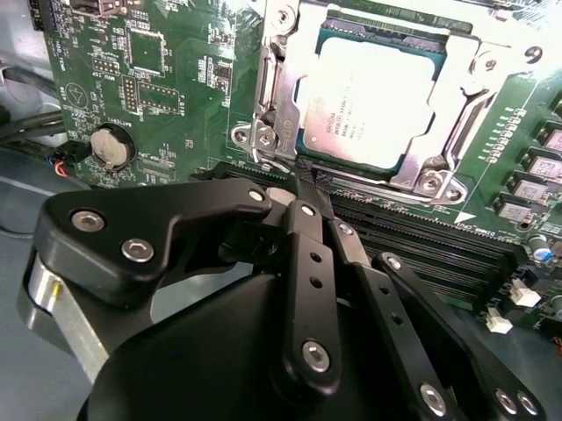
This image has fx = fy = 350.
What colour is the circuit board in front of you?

The circuit board is green.

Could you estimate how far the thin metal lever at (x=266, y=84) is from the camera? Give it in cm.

13 cm.

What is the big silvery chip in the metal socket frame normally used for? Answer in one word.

Computing

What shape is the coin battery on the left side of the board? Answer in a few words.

Round, like a disc

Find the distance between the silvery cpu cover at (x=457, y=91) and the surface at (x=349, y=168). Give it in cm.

5 cm.

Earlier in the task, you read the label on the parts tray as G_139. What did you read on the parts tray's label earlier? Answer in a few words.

It read G_139

